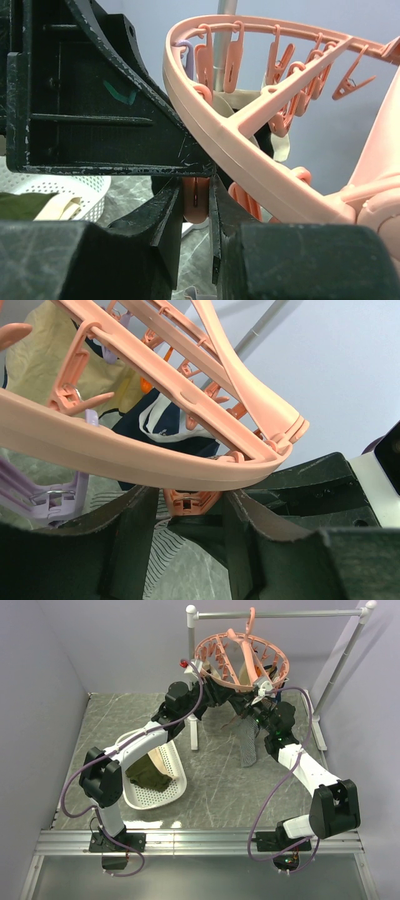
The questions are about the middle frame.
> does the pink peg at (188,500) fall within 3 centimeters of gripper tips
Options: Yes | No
Yes
